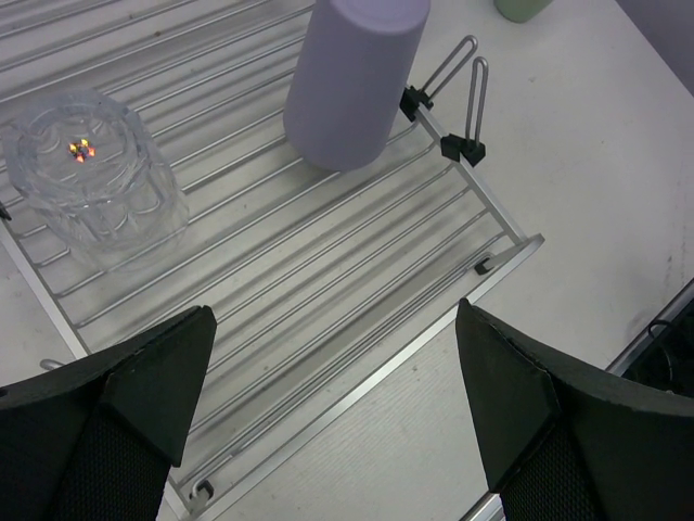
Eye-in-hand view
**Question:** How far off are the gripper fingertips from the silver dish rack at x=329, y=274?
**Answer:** 214 mm

